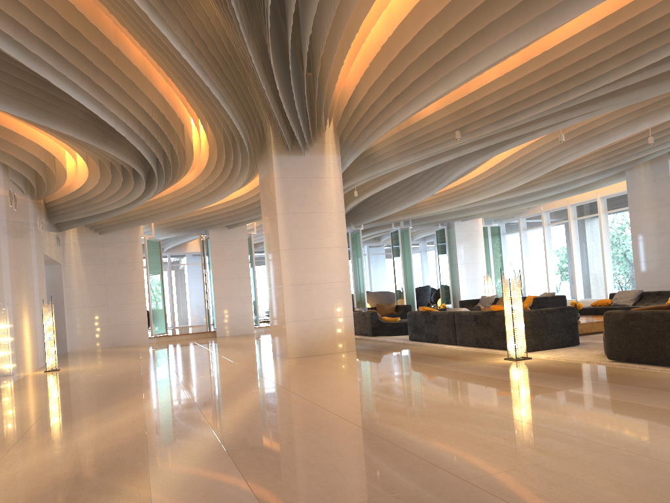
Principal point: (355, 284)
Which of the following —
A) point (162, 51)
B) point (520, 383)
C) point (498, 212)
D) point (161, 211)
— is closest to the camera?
point (520, 383)

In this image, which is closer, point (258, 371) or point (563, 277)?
point (258, 371)

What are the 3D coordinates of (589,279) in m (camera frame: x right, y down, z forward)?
(7.88, -0.17, 19.47)

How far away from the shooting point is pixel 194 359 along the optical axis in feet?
36.7

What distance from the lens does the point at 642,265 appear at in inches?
556

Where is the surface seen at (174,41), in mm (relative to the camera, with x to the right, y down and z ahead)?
(-1735, -2335, 5571)

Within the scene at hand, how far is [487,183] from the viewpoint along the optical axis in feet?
52.7

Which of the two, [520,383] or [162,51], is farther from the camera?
[162,51]

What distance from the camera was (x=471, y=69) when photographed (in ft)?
22.8

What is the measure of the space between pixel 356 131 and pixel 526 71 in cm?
299

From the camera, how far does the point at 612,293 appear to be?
13030 mm

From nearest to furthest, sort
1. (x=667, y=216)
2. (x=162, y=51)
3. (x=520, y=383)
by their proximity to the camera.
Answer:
(x=520, y=383) < (x=162, y=51) < (x=667, y=216)

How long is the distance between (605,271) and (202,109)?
14.4m

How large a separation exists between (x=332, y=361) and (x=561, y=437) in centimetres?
556

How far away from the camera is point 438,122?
10003 mm

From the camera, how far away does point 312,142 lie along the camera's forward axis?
33.0 feet

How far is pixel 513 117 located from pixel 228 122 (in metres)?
4.41

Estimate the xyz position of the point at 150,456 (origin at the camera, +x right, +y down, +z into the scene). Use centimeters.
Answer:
(-140, 117, 397)

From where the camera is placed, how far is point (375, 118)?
9151 mm

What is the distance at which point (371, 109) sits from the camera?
29.2 ft

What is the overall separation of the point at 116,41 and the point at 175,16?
1.46 metres

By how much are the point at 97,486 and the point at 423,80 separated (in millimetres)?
6164
